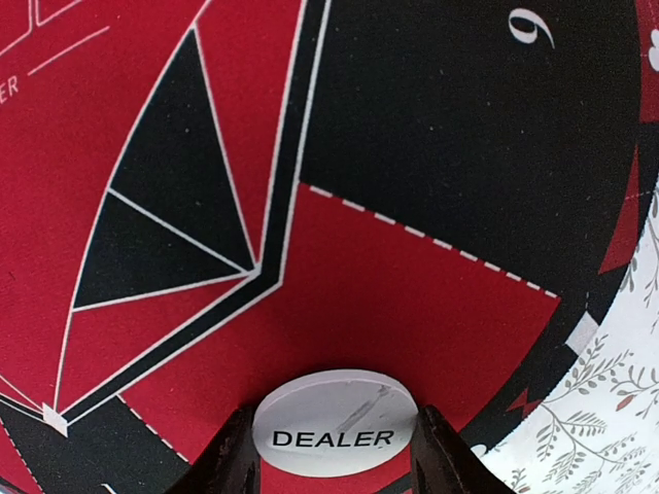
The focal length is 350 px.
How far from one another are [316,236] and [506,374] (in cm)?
7.0

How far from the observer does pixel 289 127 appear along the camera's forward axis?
70 millimetres

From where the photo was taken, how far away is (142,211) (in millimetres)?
74

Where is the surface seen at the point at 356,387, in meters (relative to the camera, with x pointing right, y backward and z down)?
(0.006, -0.084, 0.036)

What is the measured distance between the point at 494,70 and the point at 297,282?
0.067 metres

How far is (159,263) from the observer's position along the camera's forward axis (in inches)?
3.06

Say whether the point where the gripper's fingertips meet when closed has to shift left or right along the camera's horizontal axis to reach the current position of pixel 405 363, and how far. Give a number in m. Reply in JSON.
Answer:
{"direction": "right", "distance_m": 0.018}

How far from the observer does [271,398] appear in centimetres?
8.5

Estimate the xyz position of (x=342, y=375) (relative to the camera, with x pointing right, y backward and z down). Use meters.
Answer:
(0.003, -0.084, 0.033)

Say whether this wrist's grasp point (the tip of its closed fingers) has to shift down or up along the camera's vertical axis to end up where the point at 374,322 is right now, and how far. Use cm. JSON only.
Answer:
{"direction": "up", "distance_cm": 3.3}

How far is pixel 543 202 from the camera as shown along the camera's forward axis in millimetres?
77

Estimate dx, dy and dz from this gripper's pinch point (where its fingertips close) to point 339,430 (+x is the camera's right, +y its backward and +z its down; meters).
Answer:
(0.001, 0.006, -0.001)

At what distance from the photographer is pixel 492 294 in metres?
0.083

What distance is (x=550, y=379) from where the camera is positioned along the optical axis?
0.308 ft

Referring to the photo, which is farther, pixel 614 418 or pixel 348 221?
pixel 614 418

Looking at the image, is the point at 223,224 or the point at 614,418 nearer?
the point at 223,224

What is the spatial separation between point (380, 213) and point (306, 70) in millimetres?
35

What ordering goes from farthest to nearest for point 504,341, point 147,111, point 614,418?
point 614,418
point 504,341
point 147,111

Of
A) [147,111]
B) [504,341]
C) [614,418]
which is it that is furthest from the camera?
[614,418]

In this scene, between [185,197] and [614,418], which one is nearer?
[185,197]

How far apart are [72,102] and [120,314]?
0.057m

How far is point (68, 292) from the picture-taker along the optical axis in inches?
3.12

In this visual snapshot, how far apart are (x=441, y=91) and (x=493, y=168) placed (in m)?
0.021

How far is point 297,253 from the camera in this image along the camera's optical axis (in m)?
0.078

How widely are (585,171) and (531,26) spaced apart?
0.040 m

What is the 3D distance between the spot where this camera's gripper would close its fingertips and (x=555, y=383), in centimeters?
7.4

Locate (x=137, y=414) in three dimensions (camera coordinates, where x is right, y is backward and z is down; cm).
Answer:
(-6.2, -9.2, 5.4)
